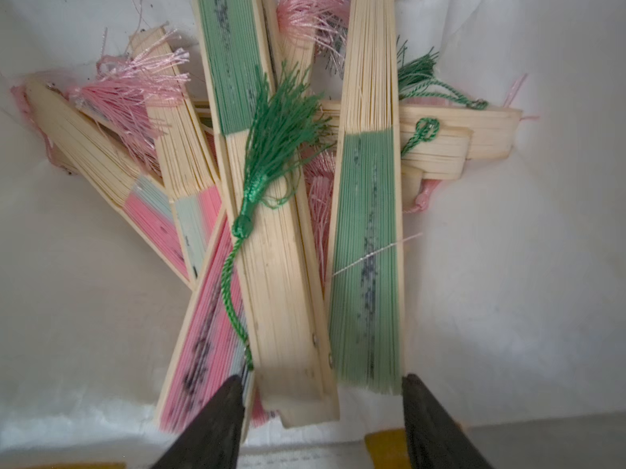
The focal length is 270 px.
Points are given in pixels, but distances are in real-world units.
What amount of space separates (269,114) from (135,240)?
114 millimetres

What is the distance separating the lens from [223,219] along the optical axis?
4.93 inches

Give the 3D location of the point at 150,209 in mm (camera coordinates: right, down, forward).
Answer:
(-90, -13, 154)

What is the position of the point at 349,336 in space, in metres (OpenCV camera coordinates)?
(0.015, 0.040, 0.111)

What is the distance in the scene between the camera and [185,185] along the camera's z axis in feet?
0.460

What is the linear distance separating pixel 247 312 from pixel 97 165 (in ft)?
0.434

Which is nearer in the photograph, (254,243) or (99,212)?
(254,243)

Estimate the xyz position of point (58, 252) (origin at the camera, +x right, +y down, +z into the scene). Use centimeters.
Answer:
(-12.9, 0.9, 14.2)

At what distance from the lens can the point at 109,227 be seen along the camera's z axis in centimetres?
16.6

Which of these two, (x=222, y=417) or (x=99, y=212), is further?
(x=99, y=212)

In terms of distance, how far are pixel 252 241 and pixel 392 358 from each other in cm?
7.2

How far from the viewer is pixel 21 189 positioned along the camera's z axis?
0.531 feet

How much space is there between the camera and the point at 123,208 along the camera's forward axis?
0.523 feet

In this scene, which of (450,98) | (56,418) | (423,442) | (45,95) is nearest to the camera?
(423,442)

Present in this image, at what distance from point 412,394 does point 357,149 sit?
0.097 m

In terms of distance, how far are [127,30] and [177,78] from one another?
6.4cm

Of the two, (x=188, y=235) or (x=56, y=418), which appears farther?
(x=188, y=235)

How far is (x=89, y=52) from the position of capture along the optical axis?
0.587 feet

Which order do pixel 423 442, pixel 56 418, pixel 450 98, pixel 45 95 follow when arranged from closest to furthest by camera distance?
1. pixel 423 442
2. pixel 56 418
3. pixel 450 98
4. pixel 45 95

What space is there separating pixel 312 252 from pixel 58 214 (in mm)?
153

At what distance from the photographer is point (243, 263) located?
10.7cm

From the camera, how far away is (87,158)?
0.163 meters

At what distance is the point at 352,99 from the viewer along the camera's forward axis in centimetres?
13.4
